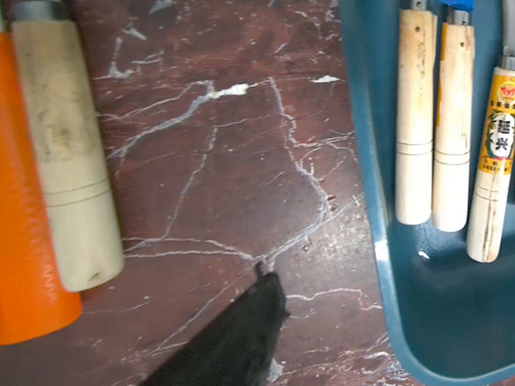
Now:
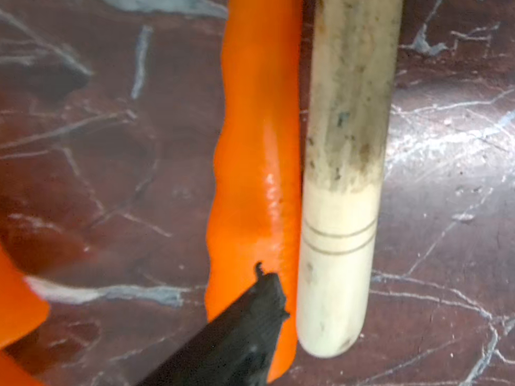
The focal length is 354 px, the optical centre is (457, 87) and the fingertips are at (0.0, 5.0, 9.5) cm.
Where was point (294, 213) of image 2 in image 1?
[37, 190]
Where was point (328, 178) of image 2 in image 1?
[42, 154]
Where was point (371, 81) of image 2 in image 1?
[56, 92]
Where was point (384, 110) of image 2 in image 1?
[76, 108]
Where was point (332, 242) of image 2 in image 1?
[58, 197]
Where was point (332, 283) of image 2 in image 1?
[67, 227]
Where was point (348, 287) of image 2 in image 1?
[83, 227]
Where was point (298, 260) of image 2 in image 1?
[48, 222]
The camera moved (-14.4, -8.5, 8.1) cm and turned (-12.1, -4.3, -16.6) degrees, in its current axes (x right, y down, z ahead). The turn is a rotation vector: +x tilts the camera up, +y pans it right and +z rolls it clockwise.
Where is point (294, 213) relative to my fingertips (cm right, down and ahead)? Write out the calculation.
Match in image 1: (37, 190)
Lens distortion: small
Corrected for the turn = (37, 190) rotated by (12.1, 4.3, 16.6) degrees = (96, 0)
Disparity in y = 0 - 213 = -213 px
Pixels from centre = 0 - 87 = -87 px
Depth = (focal length × move down - pixels from centre × move ahead) / disparity = (354 × (-8.5) - (-87) × 8.1) / (-213) = (-3009 - (-704.7)) / (-213) = -2304.3 / (-213) = 10.8 cm
Right of the camera ≈ -5.0 cm
Down from the camera ≈ 3.6 cm
Offset = (right, down, depth) - fingertips = (-5.0, 3.6, 10.8) - (0.0, 5.0, 9.5) = (-5.0, -1.4, 1.3) cm
Between the fingers? no
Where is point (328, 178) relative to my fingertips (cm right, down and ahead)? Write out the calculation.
Match in image 1: (42, 154)
Lens distortion: small
Corrected for the turn = (42, 154) rotated by (12.1, 4.3, 16.6) degrees = (102, -32)
Disparity in x = 102 - 328 = -226 px
Pixels from centre = 102 - 457 = -355 px
Depth = (focal length × move right - pixels from centre × move ahead) / disparity = (354 × (-14.4) - (-355) × 8.1) / (-226) = (-5097.6 - (-2875.5)) / (-226) = -2222.1 / (-226) = 9.8 cm
Right of the camera = (x - centre x) × depth / focal length = (328 - 457) × 9.8 / 354 = -3.6 cm
Down from the camera = (y - centre y) × depth / focal length = (178 - 87) × 9.8 / 354 = 2.5 cm
Offset = (right, down, depth) - fingertips = (-3.6, 2.5, 9.8) - (0.0, 5.0, 9.5) = (-3.6, -2.5, 0.3) cm
Between the fingers? no
